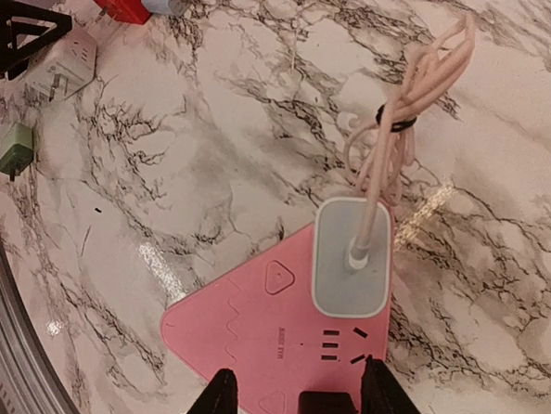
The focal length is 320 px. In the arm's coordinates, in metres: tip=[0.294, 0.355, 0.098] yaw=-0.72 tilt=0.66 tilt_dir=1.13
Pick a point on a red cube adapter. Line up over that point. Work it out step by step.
Red cube adapter: pixel (134, 13)
Spot straight below the gripper: (315, 348)
Offset right in the picture ≈ -0.162 m
Offset up in the picture ≈ 0.273 m
Picture right, in the arm's axes = (cos(yaw), sin(yaw)) = (cos(-0.72), sin(-0.72)) = (0.752, -0.659)
Picture up, in the arm's axes = (-sin(yaw), cos(yaw)) = (0.659, 0.752)
Move = offset right × picture right + offset up × picture up = -0.162 × (0.752, -0.659) + 0.273 × (0.659, 0.752) = (0.058, 0.312) m
Target = tip + move = (0.294, 0.355) + (0.058, 0.312) = (0.352, 0.667) m
Length of the move = √(0.058² + 0.312²) = 0.317 m
Lined up before moving (within 0.02 m)? 0.317 ≥ 0.02, so no
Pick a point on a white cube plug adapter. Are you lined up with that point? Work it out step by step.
White cube plug adapter: pixel (62, 69)
Spot straight below the gripper: (315, 348)
Offset right in the picture ≈ -0.224 m
Offset up in the picture ≈ 0.216 m
Picture right, in the arm's axes = (cos(yaw), sin(yaw)) = (cos(-0.72), sin(-0.72)) = (0.752, -0.659)
Picture up, in the arm's axes = (-sin(yaw), cos(yaw)) = (0.659, 0.752)
Move = offset right × picture right + offset up × picture up = -0.224 × (0.752, -0.659) + 0.216 × (0.659, 0.752) = (-0.026, 0.310) m
Target = tip + move = (0.294, 0.355) + (-0.026, 0.310) = (0.268, 0.665) m
Length of the move = √((-0.026)² + 0.310²) = 0.311 m
Lined up (within 0.02 m)? 0.311 ≥ 0.02, so no
